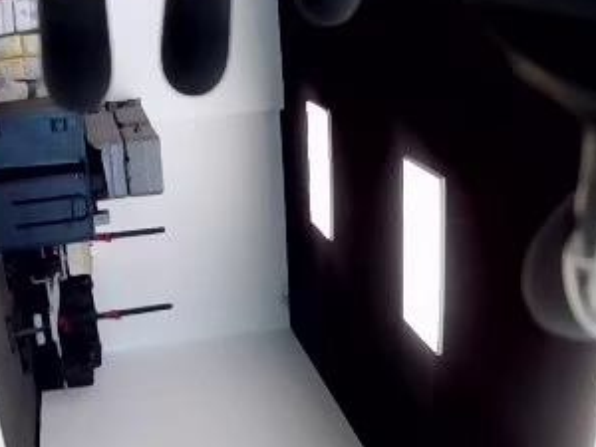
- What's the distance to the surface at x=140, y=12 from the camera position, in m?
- 4.461 metres
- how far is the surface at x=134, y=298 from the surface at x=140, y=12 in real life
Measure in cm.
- 173.7 centimetres
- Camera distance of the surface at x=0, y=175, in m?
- 3.770 metres
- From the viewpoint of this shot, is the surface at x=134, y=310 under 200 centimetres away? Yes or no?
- no
